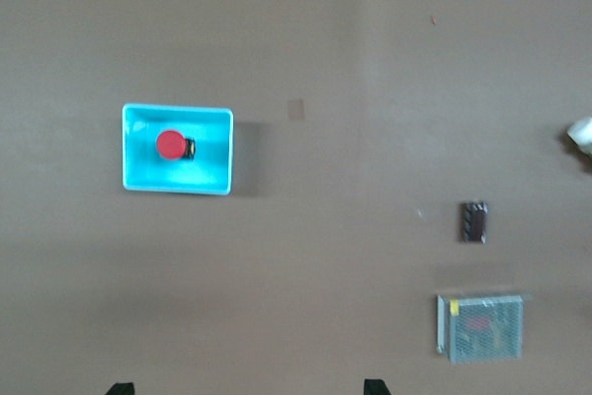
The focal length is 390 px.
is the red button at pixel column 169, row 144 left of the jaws yes
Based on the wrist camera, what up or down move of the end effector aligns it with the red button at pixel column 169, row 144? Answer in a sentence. Move 16.2 centimeters up.
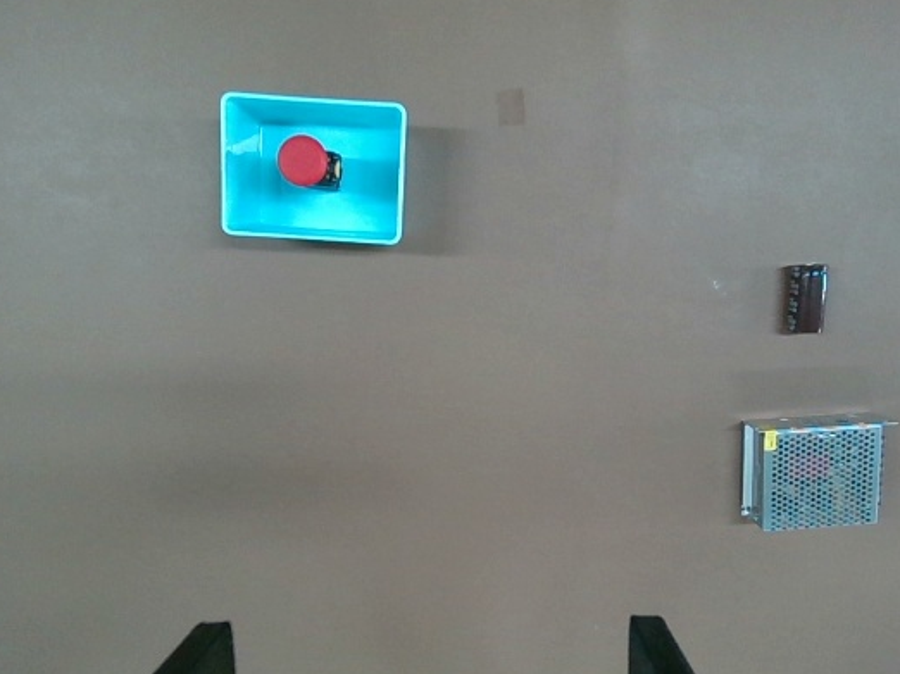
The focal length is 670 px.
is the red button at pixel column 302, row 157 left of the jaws yes
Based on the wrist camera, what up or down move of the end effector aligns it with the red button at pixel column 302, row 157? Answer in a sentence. Move 20.5 centimeters up.
